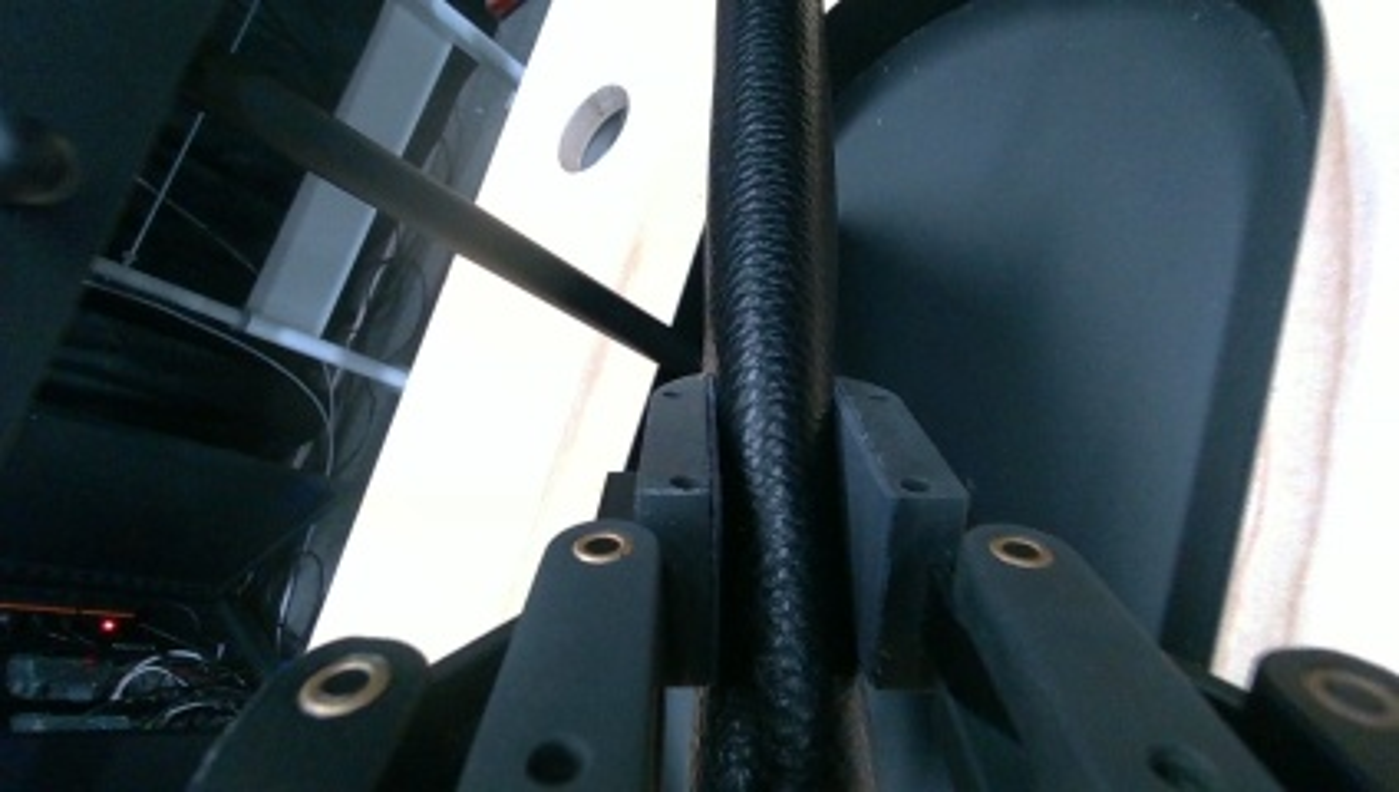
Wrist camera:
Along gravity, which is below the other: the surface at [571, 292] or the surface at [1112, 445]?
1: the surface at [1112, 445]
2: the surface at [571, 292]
1: the surface at [1112, 445]
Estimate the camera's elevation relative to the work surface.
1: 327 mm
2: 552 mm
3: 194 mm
3: 194 mm
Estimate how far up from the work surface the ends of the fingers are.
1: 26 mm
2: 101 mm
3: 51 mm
2: 101 mm
